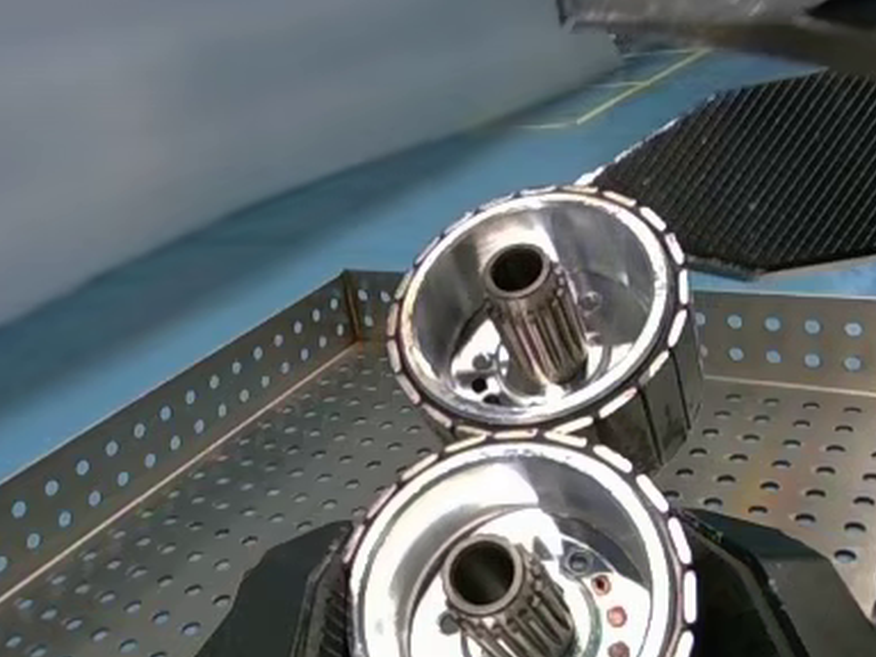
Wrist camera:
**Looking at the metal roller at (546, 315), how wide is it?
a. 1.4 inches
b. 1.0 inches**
a

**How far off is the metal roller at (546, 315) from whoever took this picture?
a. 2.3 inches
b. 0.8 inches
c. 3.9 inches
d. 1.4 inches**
c

